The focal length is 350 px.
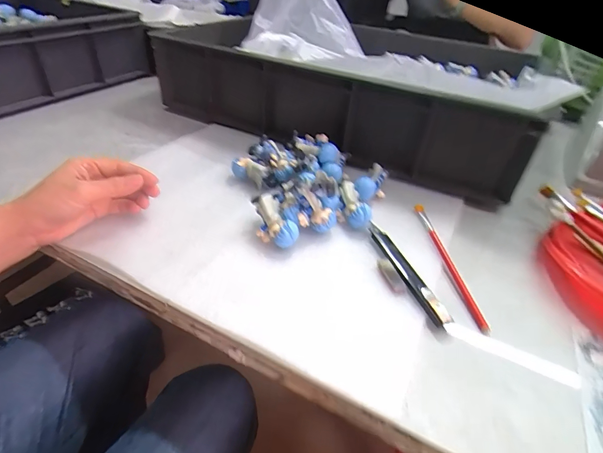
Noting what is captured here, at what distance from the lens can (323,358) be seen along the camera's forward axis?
0.26 metres

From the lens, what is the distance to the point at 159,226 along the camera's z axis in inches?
14.51

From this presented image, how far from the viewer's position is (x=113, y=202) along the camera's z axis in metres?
0.37

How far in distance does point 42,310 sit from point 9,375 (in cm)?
84.8

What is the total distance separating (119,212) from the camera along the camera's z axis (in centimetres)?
37.4

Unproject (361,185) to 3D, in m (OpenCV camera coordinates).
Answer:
(0.073, -0.050, 0.425)

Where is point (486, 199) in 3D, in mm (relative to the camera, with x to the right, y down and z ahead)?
(235, -34, 446)

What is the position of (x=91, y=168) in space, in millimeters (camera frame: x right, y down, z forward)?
(-207, -57, 344)

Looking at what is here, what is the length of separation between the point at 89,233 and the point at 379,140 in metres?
0.42

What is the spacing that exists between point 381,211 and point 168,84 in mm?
435

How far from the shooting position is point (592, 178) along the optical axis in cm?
50.5

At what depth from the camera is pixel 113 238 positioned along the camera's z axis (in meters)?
0.34

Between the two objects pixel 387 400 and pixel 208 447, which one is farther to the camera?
pixel 208 447

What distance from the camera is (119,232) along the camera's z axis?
35.4cm

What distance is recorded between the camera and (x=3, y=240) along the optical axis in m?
0.31

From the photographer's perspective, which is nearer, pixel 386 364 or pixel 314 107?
pixel 386 364

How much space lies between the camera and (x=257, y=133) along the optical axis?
54.9 cm

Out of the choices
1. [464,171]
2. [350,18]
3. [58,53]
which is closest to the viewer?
[464,171]

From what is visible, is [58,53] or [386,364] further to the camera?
[58,53]

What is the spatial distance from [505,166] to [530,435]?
0.29 meters

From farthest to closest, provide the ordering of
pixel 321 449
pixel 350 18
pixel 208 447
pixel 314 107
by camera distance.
pixel 321 449 > pixel 350 18 > pixel 314 107 > pixel 208 447

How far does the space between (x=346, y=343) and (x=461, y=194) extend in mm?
284

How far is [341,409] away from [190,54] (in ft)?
1.72
